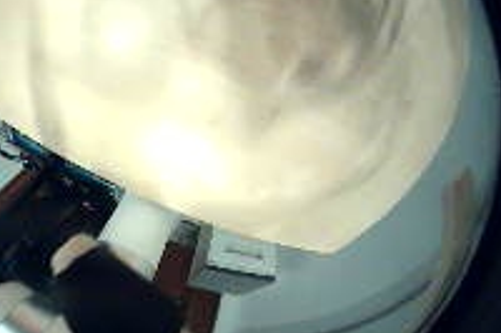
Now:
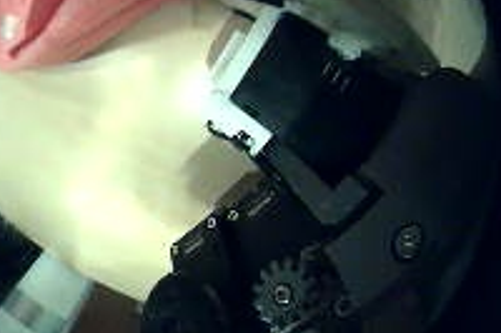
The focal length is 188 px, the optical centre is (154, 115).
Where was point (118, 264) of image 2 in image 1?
[228, 165]
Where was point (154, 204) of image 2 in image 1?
[282, 50]
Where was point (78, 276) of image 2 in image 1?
[165, 215]
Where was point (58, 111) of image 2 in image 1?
out of view
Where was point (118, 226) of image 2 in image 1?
[244, 95]
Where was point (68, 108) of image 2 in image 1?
out of view
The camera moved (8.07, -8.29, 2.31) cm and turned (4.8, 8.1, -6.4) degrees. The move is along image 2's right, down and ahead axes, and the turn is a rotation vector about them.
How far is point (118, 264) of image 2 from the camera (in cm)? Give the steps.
Match in image 1: (228, 165)
Lens distortion: too large to triangulate
Depth by eye ~ 16.5 cm
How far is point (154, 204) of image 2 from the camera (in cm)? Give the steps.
Match in image 1: (282, 50)
Lens distortion: too large to triangulate
Depth by eye ~ 11.1 cm
